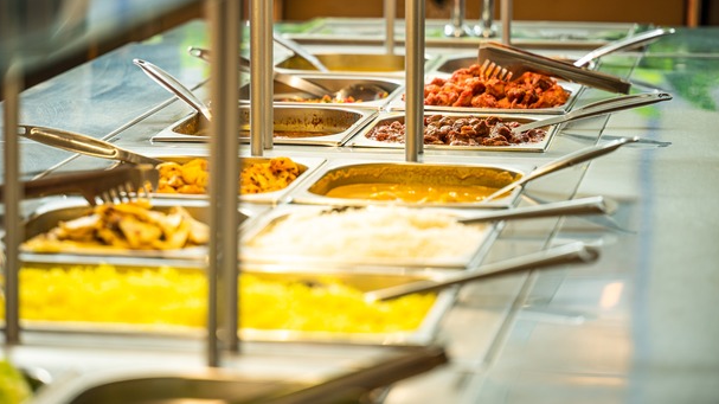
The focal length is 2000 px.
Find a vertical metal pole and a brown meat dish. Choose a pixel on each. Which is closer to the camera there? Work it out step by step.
Vertical metal pole: at (223, 171), depth: about 173.3 cm
Brown meat dish: at (462, 130), depth: about 263.3 cm
Comparison: 173.3 < 263.3
Closer to the camera: vertical metal pole
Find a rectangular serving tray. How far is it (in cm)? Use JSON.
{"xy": [363, 282], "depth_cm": 197.0}
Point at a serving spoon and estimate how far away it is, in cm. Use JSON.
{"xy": [309, 85], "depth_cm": 305.4}
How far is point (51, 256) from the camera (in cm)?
203.3
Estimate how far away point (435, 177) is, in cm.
243.5
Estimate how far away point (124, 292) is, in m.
1.933
